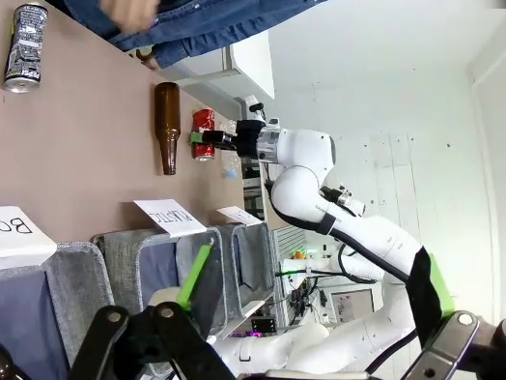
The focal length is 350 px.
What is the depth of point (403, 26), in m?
2.674
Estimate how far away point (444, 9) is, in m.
2.404
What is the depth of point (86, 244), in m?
0.366
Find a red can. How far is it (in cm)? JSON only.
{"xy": [202, 117], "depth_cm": 86.6}
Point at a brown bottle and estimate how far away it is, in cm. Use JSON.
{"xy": [166, 92], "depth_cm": 68.8}
